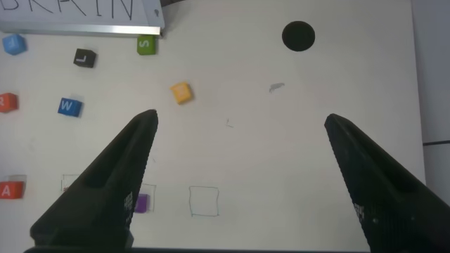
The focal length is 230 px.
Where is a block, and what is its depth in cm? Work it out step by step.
Location: (15, 46)
Edge pixels: (11, 35), (17, 53)
Size in pixels = √((17 − 11)² + (53 − 35)²) = 19 px
True size ≈ 3.5 cm
Distance = focal length × true size ÷ size in pixels = 230 × 3.5 ÷ 19 = 42.4 cm
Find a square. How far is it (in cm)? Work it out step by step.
Location: (180, 88)
Edge pixels: (178, 84), (186, 101)
Size in pixels = √((186 − 178)² + (101 − 84)²) = 19 px
True size ≈ 3.4 cm
Distance = focal length × true size ÷ size in pixels = 230 × 3.4 ÷ 19 = 41.2 cm
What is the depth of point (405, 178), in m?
0.082
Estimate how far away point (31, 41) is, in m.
0.443
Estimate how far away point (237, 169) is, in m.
0.389
